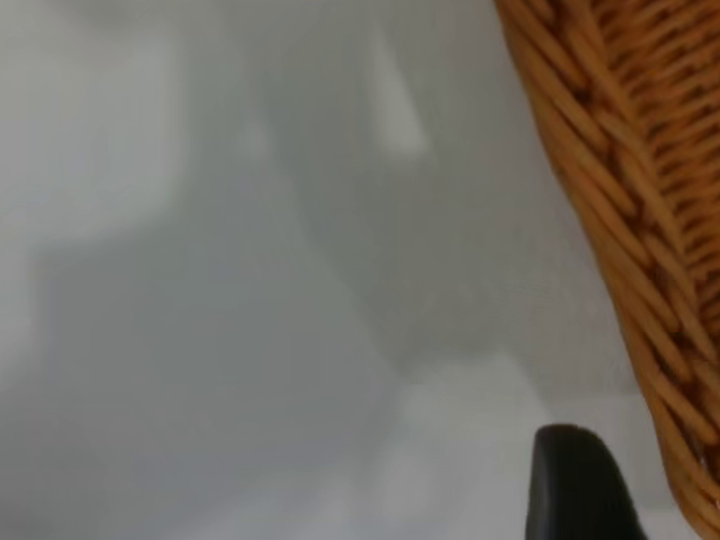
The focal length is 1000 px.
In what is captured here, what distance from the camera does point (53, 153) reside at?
25.1 centimetres

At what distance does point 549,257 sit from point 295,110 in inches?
3.10

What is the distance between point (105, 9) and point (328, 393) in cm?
11.4

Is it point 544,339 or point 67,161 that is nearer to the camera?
point 67,161

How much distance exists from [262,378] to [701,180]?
0.407 feet

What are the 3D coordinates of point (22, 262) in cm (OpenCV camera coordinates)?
(-8.6, -0.2, 25.5)

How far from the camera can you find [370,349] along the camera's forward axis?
0.886 ft

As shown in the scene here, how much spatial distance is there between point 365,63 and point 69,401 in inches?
4.62

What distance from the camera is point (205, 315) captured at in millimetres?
263

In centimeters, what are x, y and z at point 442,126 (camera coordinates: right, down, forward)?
(2.1, -3.7, 26.0)

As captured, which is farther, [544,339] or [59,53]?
[544,339]

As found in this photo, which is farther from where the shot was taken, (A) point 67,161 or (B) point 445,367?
(B) point 445,367

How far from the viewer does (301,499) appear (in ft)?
0.908

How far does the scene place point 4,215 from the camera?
0.252m

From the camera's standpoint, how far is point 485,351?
0.898ft

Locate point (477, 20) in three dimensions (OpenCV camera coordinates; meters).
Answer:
(0.030, -0.064, 0.256)

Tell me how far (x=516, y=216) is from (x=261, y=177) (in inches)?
2.70

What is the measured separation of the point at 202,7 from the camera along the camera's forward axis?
0.813 ft

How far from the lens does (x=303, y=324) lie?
267 mm

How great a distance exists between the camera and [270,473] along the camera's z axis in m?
0.274

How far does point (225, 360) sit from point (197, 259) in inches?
1.12
